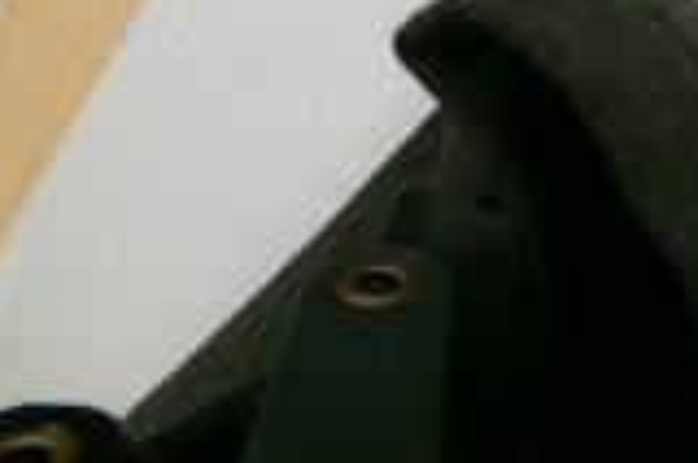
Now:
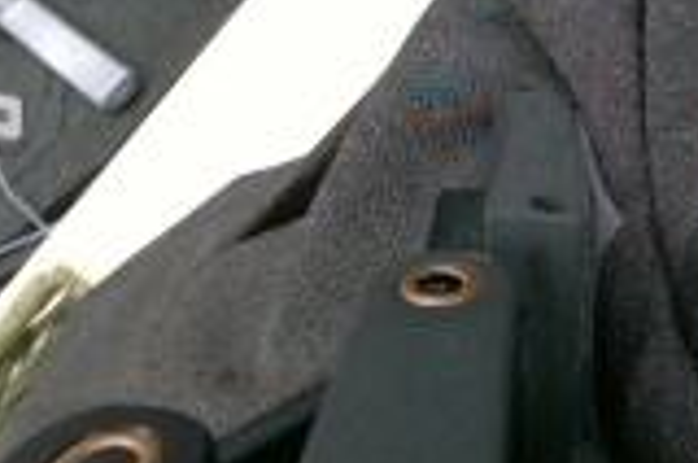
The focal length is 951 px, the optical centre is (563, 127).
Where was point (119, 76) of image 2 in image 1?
out of view
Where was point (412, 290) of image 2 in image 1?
on the gripper
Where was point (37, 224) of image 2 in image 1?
out of view
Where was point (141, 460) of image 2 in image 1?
on the gripper
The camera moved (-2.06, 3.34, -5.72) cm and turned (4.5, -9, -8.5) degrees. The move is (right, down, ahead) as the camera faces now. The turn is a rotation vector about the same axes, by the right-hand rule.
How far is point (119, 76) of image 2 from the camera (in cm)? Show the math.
Match in image 1: out of view, so can't triangulate
Estimated depth ≈ 141.4 cm
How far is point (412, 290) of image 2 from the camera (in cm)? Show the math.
Match in image 1: it moves with the camera, so can't triangulate
Estimated depth ≈ 7.5 cm
